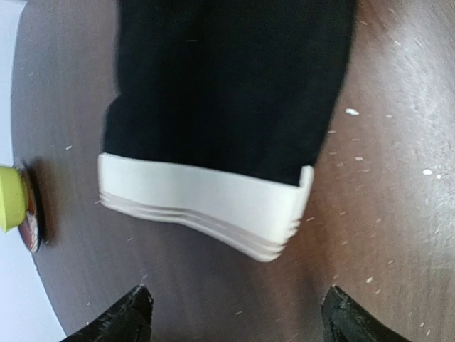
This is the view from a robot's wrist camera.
Q: In the tool frame, what's the up/down move from the current aim to the black fabric at 229,85?
A: Up 0.082 metres
Q: Along the gripper's forward direction, how far do the fingertips have left to the black fabric at 229,85?
A: About 0.071 metres
Q: How far must the arm move sideways so the gripper is aligned with the black fabric at 229,85?
A: Left 0.004 metres
